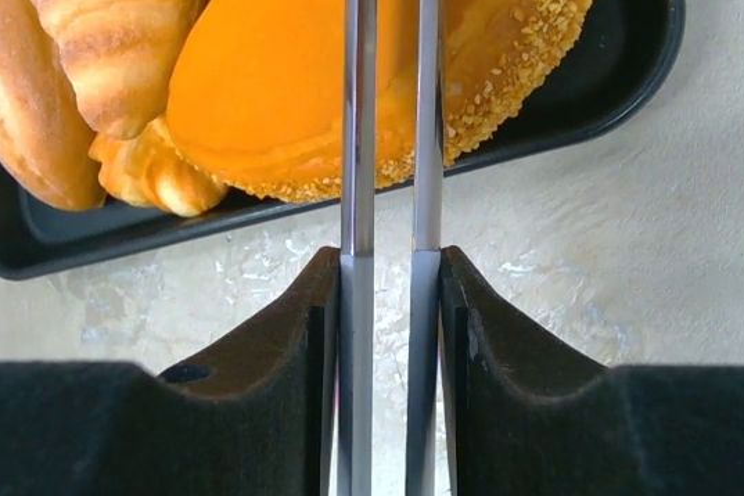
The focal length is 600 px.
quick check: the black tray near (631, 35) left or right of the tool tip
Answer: right
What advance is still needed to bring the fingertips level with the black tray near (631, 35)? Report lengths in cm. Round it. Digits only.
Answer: 8
